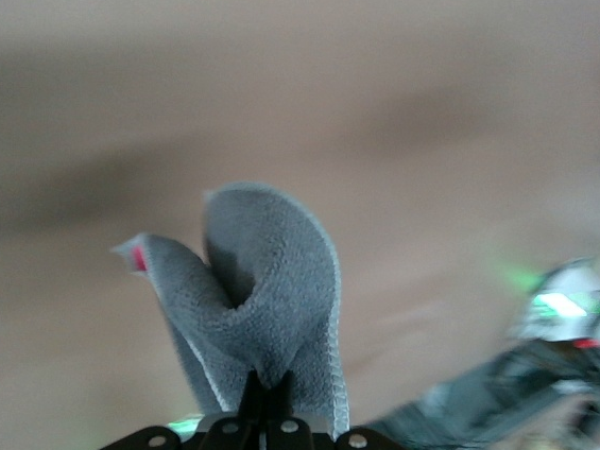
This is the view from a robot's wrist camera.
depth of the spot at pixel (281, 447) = 105 millimeters
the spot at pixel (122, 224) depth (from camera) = 463 millimeters
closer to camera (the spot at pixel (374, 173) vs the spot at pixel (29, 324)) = the spot at pixel (29, 324)
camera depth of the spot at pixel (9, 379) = 483 millimeters
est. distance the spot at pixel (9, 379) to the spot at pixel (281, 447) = 530 millimeters
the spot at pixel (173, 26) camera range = 396 millimeters
